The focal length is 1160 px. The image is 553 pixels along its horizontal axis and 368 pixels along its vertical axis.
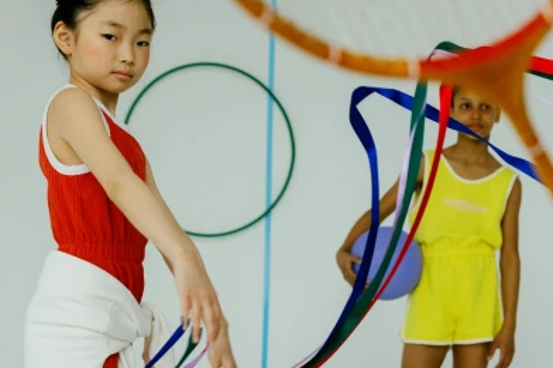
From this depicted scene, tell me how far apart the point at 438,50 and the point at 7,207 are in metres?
2.13

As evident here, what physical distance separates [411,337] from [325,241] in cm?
85

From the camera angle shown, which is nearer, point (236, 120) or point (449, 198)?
point (449, 198)

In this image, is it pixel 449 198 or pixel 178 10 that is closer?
pixel 449 198

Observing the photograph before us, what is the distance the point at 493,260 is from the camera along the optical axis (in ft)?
9.59

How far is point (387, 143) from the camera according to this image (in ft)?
11.8

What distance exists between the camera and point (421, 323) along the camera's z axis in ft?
9.41

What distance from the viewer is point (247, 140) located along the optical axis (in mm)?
3723

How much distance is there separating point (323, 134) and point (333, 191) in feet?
0.60

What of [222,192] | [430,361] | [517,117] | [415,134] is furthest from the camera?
[222,192]

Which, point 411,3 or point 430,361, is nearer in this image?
point 411,3

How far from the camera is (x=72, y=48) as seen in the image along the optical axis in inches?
79.7

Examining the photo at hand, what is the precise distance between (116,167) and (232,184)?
1947 millimetres

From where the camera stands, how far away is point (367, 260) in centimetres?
183

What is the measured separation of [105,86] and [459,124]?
0.75 m

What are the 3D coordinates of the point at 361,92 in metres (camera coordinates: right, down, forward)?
(0.15, -0.16, 2.04)

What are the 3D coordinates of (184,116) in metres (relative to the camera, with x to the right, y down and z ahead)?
(-0.29, -0.22, 3.74)

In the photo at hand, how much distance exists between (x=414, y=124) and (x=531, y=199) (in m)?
1.79

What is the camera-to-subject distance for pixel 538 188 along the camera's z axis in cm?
354

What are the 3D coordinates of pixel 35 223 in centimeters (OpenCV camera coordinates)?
(-77, 13, 378)

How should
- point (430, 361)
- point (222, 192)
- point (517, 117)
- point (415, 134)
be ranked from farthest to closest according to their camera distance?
1. point (222, 192)
2. point (430, 361)
3. point (415, 134)
4. point (517, 117)

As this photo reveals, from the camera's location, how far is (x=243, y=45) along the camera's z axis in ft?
12.3

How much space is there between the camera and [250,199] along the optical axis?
373 cm
